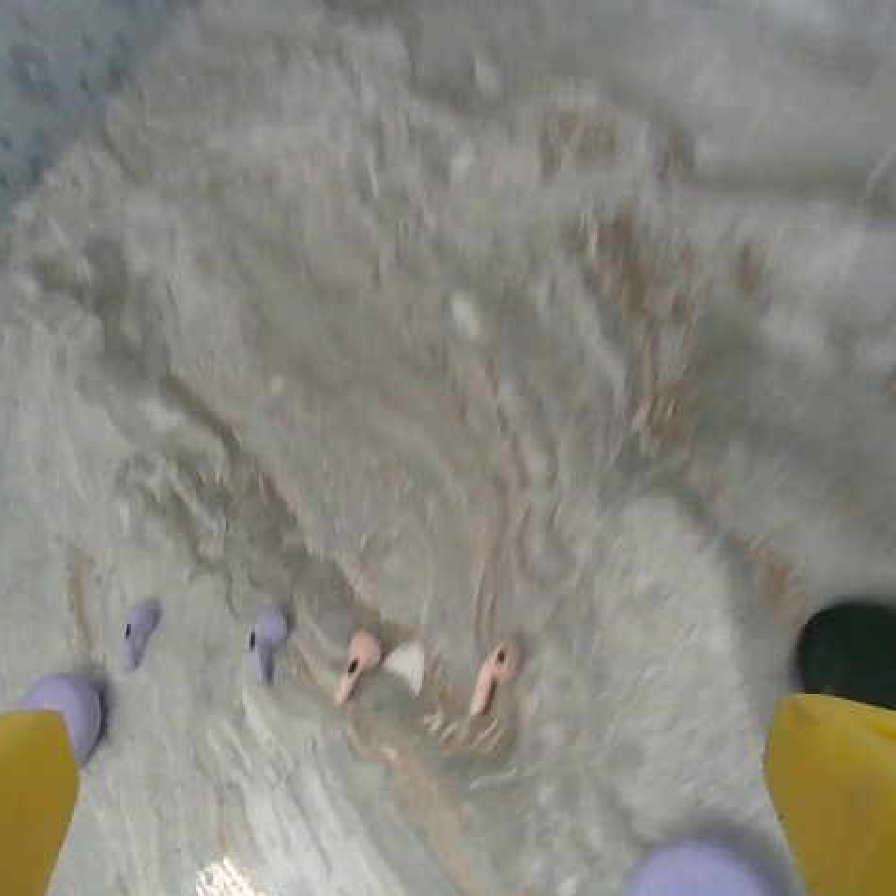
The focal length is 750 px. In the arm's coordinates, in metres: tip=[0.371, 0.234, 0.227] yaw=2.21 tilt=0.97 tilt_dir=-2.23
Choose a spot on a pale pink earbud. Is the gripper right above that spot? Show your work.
Pale pink earbud: pixel (499, 666)
Going straight down, the gripper lands at: (637, 801)
Gap right in the picture ≈ -0.048 m
Gap up in the picture ≈ 0.053 m
Picture right, in the arm's axes = (cos(yaw), sin(yaw)) = (cos(2.21), sin(2.21)) = (-0.597, 0.803)
Picture up, in the arm's axes = (-sin(yaw), cos(yaw)) = (-0.803, -0.597)
Move = gap right × picture right + gap up × picture up = -0.048 × (-0.597, 0.803) + 0.053 × (-0.803, -0.597) = (-0.014, -0.070) m
New position = tip + move = (0.371, 0.234) + (-0.014, -0.070) = (0.357, 0.164) m
Distance to move = √((-0.014)² + (-0.070)²) = 0.071 m
Lined up (within 0.02 m)? 0.071 ≥ 0.02, so no
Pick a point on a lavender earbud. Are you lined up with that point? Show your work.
Lavender earbud: pixel (271, 628)
Going straight down, the gripper lands at: (637, 801)
Gap right in the picture ≈ -0.155 m
Gap up in the picture ≈ 0.079 m
Picture right, in the arm's axes = (cos(yaw), sin(yaw)) = (cos(2.21), sin(2.21)) = (-0.597, 0.803)
Picture up, in the arm's axes = (-sin(yaw), cos(yaw)) = (-0.803, -0.597)
Move = gap right × picture right + gap up × picture up = -0.155 × (-0.597, 0.803) + 0.079 × (-0.803, -0.597) = (0.029, -0.172) m
New position = tip + move = (0.371, 0.234) + (0.029, -0.172) = (0.400, 0.062) m
Distance to move = √(0.029² + (-0.172)²) = 0.174 m
Lined up (within 0.02 m)? 0.174 ≥ 0.02, so no
